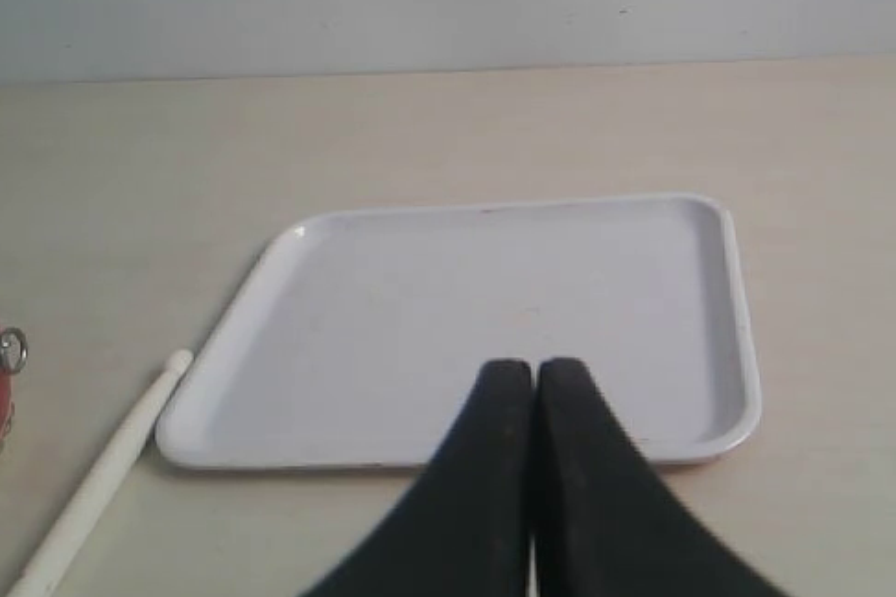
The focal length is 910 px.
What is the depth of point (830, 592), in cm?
30.5
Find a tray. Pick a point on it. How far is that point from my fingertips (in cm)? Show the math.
Where the fingertips would meet: pixel (539, 428), depth: about 12.0 cm
Tray: pixel (340, 362), depth: about 43.7 cm
Ahead = object depth - fingertip depth = 43.7 - 12.0 = 31.7 cm
Right of the fingertips: about -9.1 cm
Down from the fingertips: about 5.7 cm
Straight-line distance = sqrt(ahead^2 + right^2 + down^2) = sqrt(31.7^2 + (-9.1)^2 + 5.7^2) = 33.5 cm
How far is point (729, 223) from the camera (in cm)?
47.9
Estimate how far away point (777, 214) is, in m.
0.50
